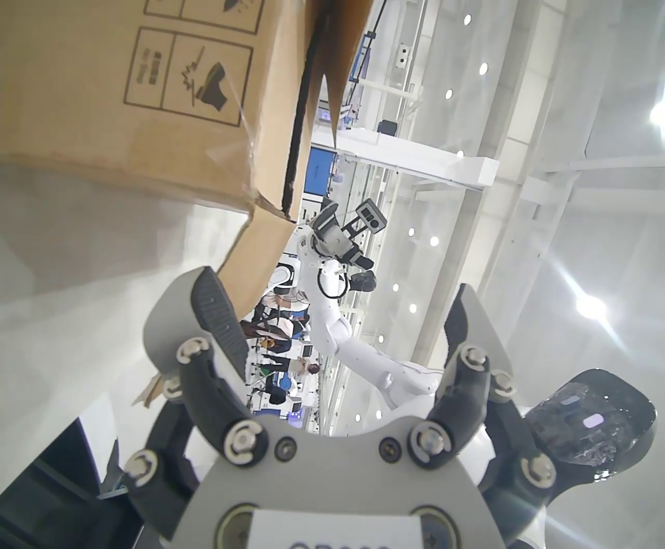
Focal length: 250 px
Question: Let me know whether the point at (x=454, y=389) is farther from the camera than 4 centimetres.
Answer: yes

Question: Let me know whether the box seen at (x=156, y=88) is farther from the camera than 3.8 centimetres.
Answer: yes

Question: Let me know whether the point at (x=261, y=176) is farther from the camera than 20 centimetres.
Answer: no

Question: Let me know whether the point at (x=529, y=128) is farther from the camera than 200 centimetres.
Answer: yes

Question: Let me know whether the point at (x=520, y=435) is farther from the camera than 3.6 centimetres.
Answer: yes

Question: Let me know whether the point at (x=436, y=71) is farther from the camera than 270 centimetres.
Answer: yes

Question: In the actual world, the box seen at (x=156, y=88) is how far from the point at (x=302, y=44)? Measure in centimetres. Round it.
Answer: ~10 centimetres

